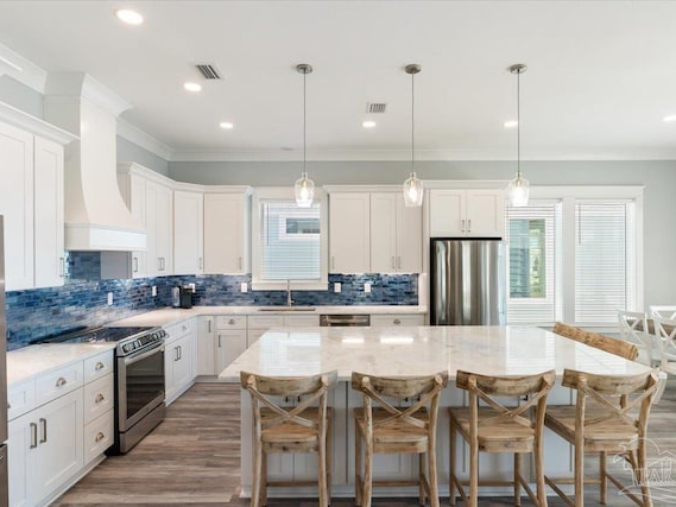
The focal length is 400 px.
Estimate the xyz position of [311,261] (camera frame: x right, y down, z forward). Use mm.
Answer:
(-357, 115, 5580)

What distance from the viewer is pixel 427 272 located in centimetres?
503

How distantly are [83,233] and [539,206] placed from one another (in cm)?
539

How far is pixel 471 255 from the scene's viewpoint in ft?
15.8

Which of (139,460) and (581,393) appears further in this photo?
(139,460)

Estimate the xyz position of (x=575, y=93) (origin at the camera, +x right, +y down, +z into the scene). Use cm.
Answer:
(210, -141, 352)

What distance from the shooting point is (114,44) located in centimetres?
276

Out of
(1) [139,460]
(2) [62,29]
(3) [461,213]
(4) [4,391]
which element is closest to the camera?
(4) [4,391]

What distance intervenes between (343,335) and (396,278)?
2346mm

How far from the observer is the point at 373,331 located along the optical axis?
11.9 ft

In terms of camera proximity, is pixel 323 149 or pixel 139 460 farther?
pixel 323 149

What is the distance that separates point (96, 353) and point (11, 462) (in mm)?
843

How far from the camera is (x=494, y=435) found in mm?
2184

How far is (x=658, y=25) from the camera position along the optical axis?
246cm

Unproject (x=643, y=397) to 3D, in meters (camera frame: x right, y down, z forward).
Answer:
(1.64, 0.77, 2.13)

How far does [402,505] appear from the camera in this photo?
2.55 meters

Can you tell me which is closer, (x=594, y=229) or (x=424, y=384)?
(x=424, y=384)

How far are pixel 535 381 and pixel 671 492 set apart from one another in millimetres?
1696

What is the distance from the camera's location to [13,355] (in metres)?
2.84

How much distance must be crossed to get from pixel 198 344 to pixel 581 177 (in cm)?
556

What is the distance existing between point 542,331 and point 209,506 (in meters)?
3.00

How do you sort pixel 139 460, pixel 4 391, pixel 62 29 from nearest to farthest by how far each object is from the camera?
pixel 4 391 → pixel 62 29 → pixel 139 460

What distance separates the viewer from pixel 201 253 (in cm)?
536
